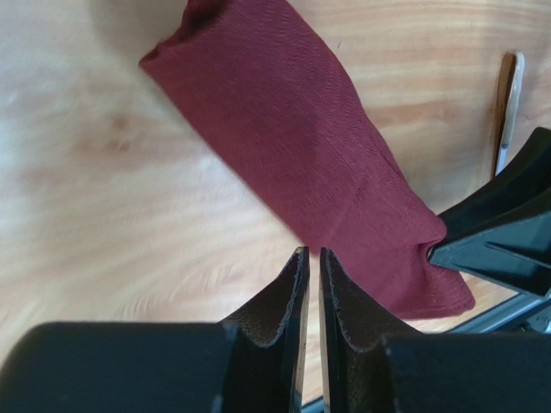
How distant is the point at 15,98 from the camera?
16.0 centimetres

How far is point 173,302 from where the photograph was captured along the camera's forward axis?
0.24m

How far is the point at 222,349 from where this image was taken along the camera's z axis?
32 millimetres

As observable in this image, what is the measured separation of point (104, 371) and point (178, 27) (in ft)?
0.56

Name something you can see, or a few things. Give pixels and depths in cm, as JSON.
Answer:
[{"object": "slim utensil", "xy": [512, 110], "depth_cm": 28.6}]

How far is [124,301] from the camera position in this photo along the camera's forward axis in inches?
8.69

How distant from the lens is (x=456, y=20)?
0.768 ft

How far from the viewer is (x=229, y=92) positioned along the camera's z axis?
0.18 metres

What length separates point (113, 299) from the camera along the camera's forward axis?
218 mm

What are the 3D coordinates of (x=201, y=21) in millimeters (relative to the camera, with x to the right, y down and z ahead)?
(-32, -82, 170)

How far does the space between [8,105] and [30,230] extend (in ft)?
0.19

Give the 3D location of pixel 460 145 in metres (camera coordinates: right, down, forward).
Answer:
(0.151, -0.050, 0.289)

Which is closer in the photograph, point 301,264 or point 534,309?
point 301,264

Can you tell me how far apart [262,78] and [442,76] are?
5.76 inches

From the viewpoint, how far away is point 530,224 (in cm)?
21.1

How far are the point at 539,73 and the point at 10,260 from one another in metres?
0.39

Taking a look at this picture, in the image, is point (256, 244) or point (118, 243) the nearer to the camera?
point (118, 243)

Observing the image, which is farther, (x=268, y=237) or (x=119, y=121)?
(x=268, y=237)
